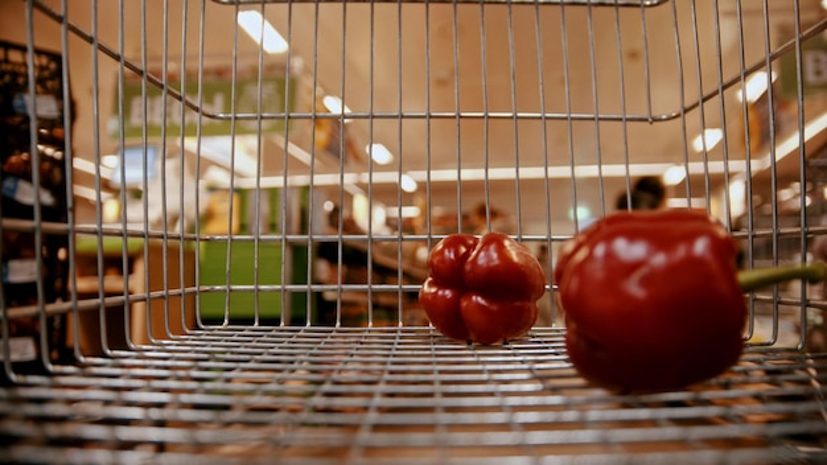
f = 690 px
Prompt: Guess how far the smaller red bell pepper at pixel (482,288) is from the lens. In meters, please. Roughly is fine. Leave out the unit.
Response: 0.48

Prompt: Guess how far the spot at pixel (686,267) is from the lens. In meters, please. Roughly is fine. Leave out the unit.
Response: 0.35

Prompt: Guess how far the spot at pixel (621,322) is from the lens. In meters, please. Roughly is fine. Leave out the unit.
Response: 0.35

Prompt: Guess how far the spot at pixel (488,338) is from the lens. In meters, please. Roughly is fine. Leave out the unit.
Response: 0.47

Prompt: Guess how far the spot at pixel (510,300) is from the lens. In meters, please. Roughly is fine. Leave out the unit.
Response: 0.48

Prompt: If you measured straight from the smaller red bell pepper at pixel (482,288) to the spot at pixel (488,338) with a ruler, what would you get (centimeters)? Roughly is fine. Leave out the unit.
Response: 4

